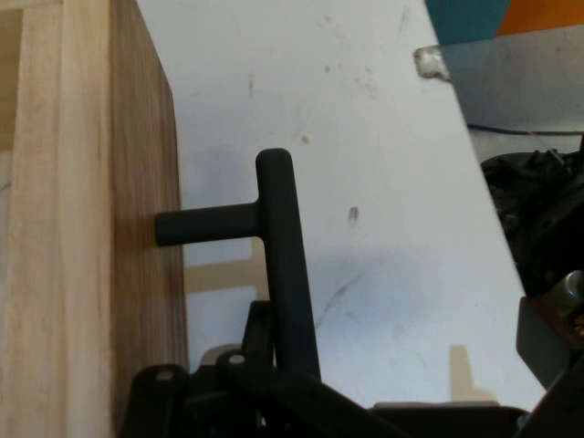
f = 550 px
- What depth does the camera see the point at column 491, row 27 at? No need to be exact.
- About 92 centimetres
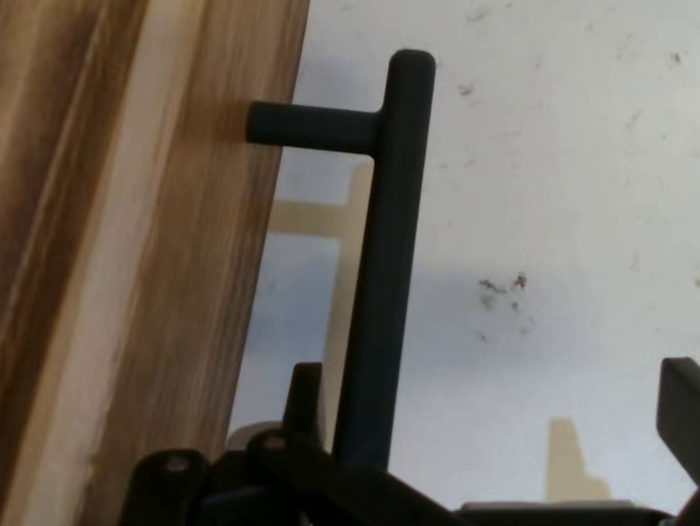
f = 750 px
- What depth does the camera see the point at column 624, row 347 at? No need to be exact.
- About 26 centimetres
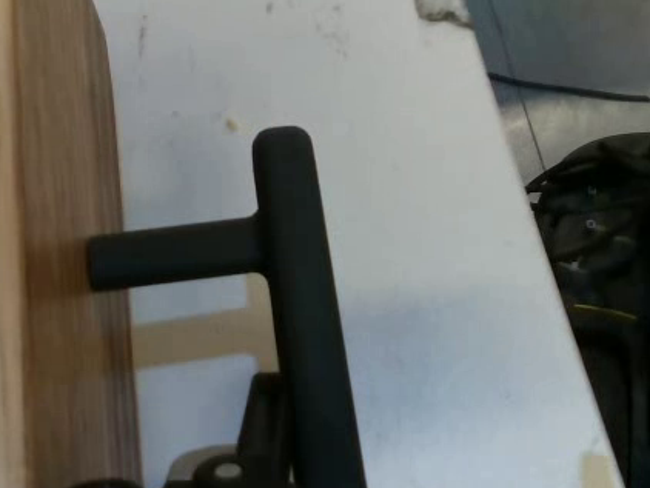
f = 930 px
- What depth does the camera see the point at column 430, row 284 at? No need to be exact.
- About 28 centimetres
